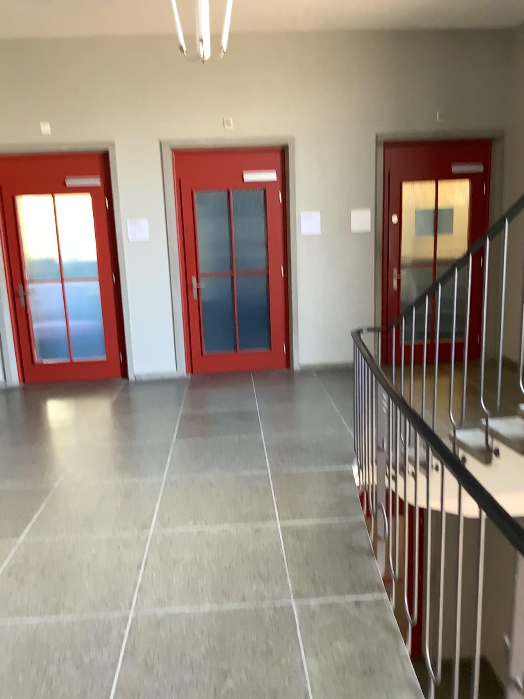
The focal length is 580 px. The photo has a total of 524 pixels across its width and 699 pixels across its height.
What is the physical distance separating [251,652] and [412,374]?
1864 mm

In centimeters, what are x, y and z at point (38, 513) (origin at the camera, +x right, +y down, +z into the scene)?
(-128, 99, 334)

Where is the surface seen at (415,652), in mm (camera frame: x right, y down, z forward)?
(565, 1139, 2131)

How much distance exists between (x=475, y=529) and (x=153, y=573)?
5.60 ft

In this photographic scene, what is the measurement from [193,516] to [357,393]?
125 cm

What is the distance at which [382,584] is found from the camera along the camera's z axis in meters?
2.51

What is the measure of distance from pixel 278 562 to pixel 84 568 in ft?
3.05

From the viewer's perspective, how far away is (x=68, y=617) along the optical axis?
95.9 inches

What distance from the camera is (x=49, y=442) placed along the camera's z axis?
14.7ft

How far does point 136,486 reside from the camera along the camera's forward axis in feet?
12.0

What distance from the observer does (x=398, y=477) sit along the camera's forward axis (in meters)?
2.33

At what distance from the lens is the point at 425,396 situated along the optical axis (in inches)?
130

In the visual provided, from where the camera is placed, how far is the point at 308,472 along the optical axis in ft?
12.6

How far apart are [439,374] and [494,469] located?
0.60 metres

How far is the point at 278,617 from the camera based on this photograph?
7.86ft

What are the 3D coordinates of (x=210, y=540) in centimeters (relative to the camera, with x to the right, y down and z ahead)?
(-26, 103, 300)

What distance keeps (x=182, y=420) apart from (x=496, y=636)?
12.2 ft

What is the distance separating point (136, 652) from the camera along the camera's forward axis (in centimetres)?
222
